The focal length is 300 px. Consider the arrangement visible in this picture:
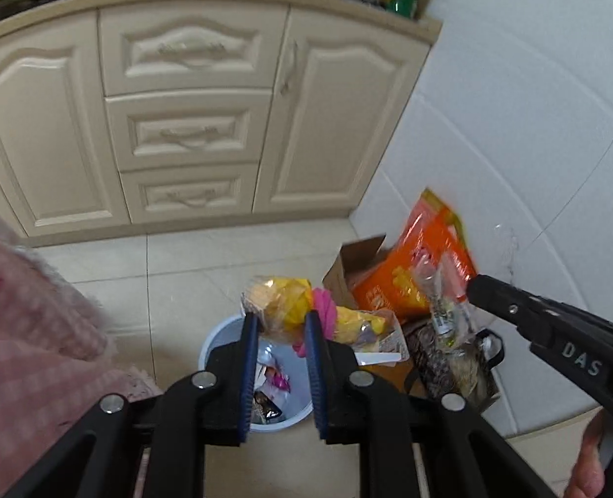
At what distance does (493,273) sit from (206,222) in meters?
0.883

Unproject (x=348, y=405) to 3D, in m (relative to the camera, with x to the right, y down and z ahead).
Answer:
(0.012, 0.042, 0.073)

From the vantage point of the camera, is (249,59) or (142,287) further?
(142,287)

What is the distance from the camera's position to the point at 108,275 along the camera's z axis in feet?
2.684

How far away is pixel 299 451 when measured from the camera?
676 mm

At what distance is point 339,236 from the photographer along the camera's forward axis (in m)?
1.172

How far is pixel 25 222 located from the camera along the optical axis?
0.659 meters

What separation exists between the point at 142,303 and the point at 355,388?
898 millimetres

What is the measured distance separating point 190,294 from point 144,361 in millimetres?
253

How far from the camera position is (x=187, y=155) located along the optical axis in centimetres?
73.7

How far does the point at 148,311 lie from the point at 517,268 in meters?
0.986

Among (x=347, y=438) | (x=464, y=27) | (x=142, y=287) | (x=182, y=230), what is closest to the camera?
(x=347, y=438)

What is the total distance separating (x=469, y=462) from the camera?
0.047 m

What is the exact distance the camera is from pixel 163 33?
0.455 m

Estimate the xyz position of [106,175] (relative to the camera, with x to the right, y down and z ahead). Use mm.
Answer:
(-543, -203, 681)

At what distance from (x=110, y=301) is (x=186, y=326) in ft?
0.849

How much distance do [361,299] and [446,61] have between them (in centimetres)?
71.6

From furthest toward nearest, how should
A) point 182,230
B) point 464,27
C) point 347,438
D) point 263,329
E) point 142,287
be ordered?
1. point 182,230
2. point 142,287
3. point 464,27
4. point 263,329
5. point 347,438

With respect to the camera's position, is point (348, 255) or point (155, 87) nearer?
point (155, 87)

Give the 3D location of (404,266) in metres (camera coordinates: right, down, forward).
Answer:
(0.264, 0.047, 0.779)

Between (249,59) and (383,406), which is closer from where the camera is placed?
(383,406)

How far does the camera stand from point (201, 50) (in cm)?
52.1

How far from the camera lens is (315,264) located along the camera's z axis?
1065 mm
